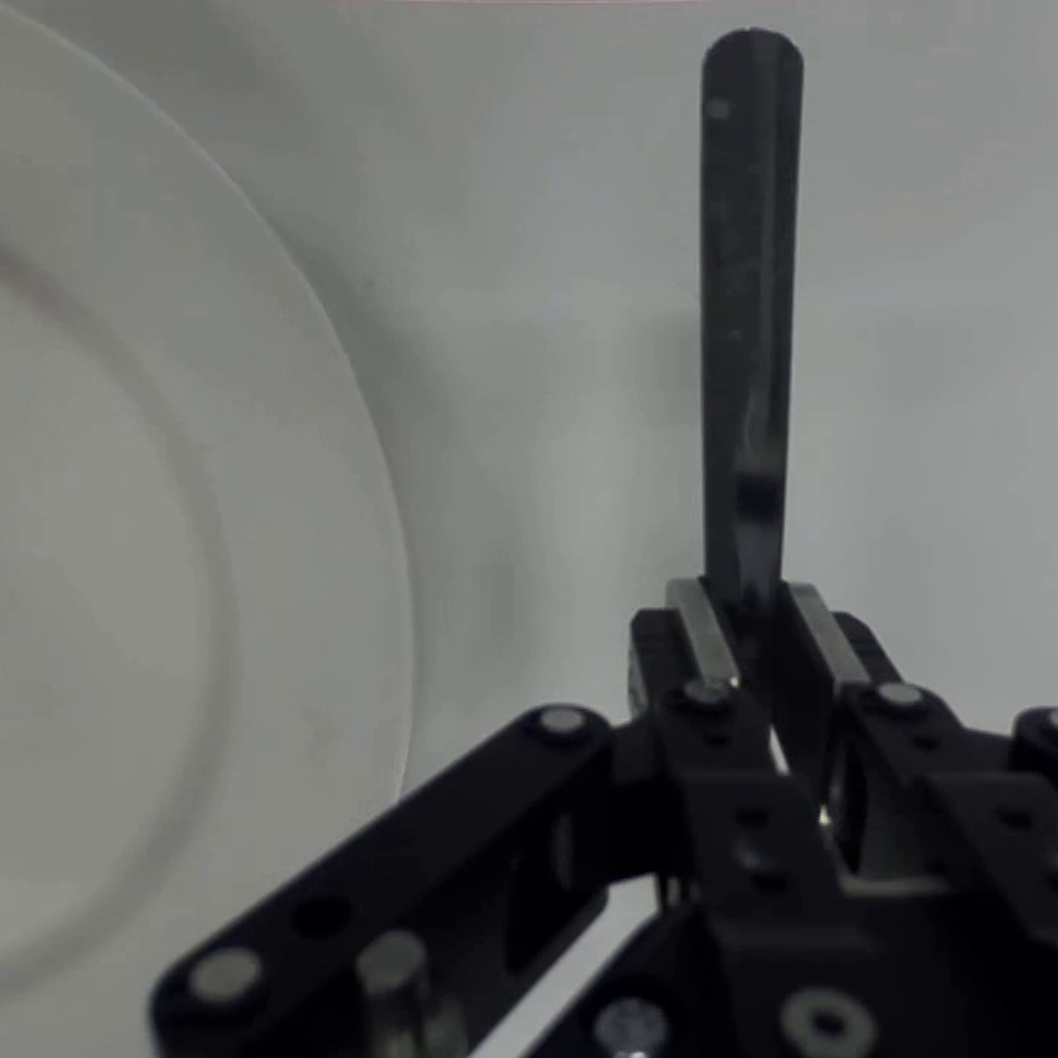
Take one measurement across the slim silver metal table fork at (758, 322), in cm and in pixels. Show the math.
Physical size ≈ 1.4 cm
Opposite edges: (701, 321), (790, 323)
Apparent size = sqrt((790 - 701)^2 + (323 - 321)^2) = 89 px
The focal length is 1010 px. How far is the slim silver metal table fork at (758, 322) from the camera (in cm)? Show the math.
Depth = focal length * physical size / apparent size = 1010 * 1.4 / 89 = 15.9 cm
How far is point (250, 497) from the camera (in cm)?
19.8
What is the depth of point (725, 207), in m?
0.16
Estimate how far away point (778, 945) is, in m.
0.08
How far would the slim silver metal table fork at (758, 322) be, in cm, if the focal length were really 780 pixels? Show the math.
Depth = focal length * physical size / apparent size = 780 * 1.4 / 89 = 12.3 cm
